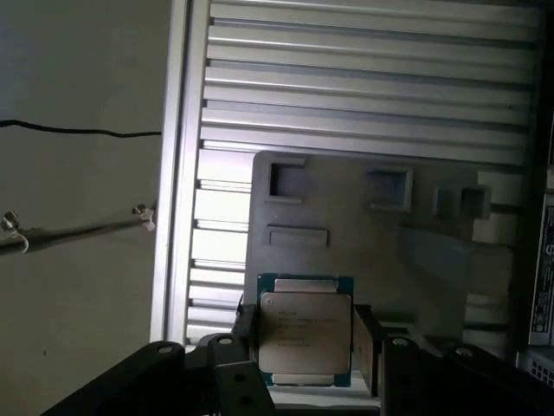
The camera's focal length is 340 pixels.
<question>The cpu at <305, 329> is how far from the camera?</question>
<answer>~15.8 centimetres</answer>
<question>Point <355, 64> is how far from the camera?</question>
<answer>~33.1 centimetres</answer>
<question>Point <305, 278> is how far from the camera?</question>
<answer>~16.2 centimetres</answer>
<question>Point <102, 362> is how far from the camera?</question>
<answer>~121.7 centimetres</answer>
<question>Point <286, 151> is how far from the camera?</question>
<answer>~33.6 centimetres</answer>
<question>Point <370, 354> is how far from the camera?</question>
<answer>~12.2 centimetres</answer>
